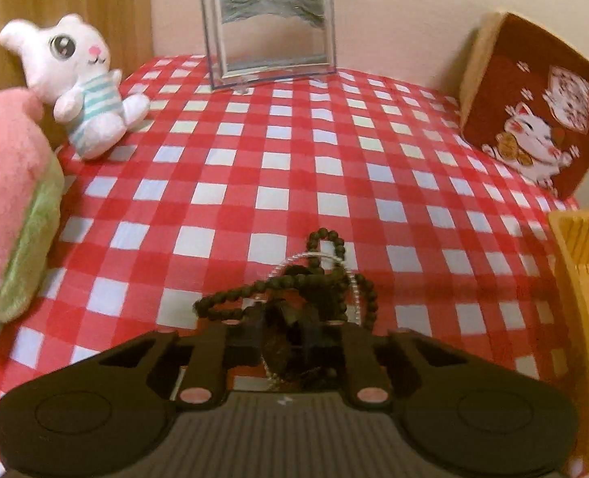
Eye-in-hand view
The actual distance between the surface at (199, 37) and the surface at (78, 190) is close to 40.1 cm.
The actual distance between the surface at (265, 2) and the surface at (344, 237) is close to 35.3 cm.
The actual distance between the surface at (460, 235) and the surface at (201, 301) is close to 23.5 cm.
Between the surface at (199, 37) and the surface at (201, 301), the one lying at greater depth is the surface at (199, 37).
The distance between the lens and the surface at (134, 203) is 23.4 cm.
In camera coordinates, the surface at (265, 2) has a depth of 32.9 cm.
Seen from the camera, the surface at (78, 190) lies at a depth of 23.4 cm.
